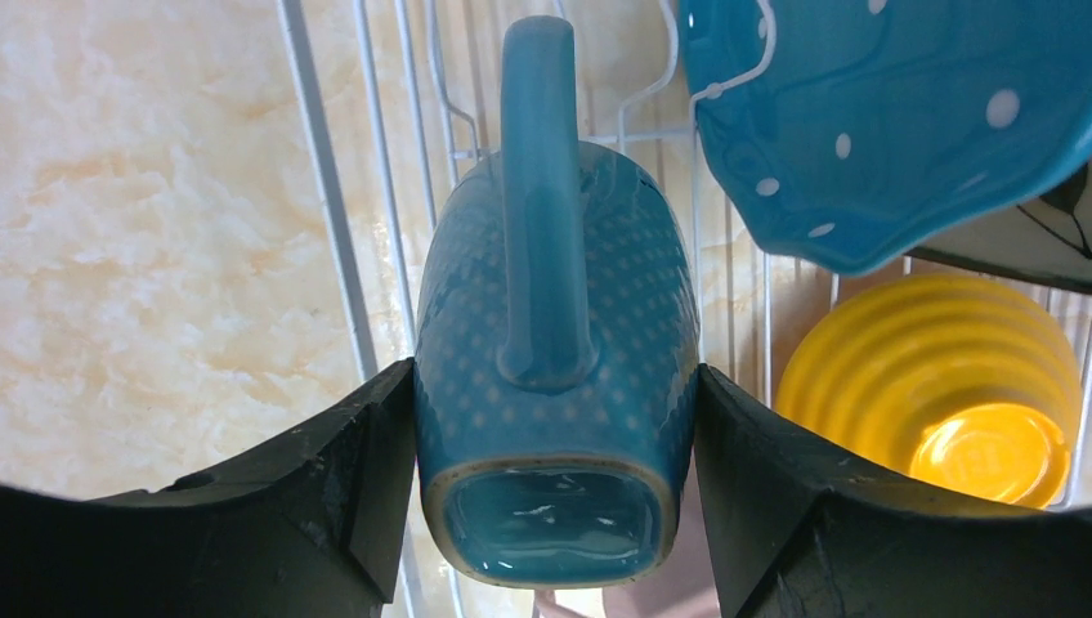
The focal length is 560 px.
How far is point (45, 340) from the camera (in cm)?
30.1
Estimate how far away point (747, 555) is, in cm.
10.2
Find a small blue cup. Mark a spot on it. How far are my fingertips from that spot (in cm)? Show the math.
Where the fingertips would meet: at (555, 381), depth ~ 14.9 cm
Small blue cup: at (554, 246), depth ~ 10.3 cm
Ahead = object depth - fingertip depth = 10.3 - 14.9 = -4.6 cm
Right of the fingertips ~ 0.0 cm
Down from the fingertips ~ -3.1 cm
Distance = sqrt(ahead**2 + right**2 + down**2) = sqrt((-4.6)**2 + 0.0**2 + (-3.1)**2) = 5.5 cm
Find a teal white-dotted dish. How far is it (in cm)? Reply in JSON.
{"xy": [890, 116], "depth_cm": 13.3}
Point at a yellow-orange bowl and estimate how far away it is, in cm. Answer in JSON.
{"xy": [940, 388], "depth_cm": 20.7}
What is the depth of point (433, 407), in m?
0.111
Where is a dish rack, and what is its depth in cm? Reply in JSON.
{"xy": [338, 232], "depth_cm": 27.4}
